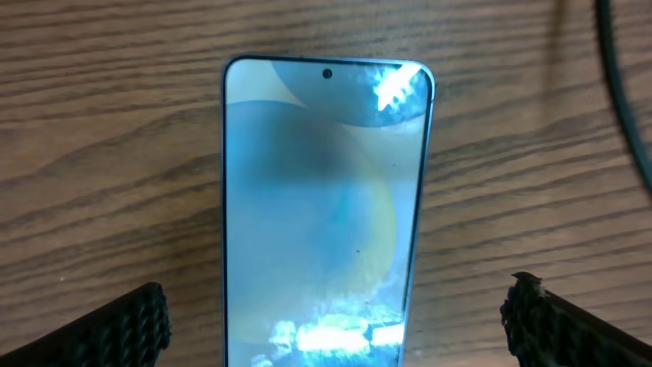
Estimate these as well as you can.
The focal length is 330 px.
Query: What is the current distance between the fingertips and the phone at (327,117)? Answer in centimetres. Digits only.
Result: 6.2
